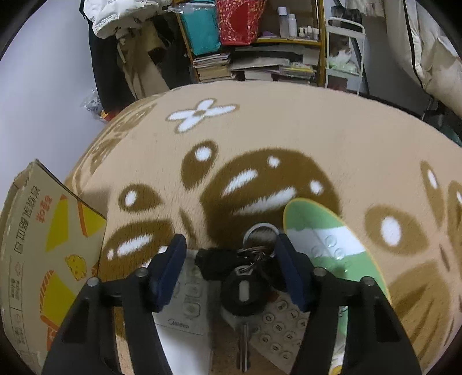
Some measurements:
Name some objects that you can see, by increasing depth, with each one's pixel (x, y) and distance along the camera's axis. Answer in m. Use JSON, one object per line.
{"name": "white remote control", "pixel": [277, 333], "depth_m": 0.081}
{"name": "green white oval board", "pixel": [314, 230], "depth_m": 0.118}
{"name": "book stack", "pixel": [297, 64], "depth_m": 0.704}
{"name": "book stack", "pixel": [214, 67], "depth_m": 0.758}

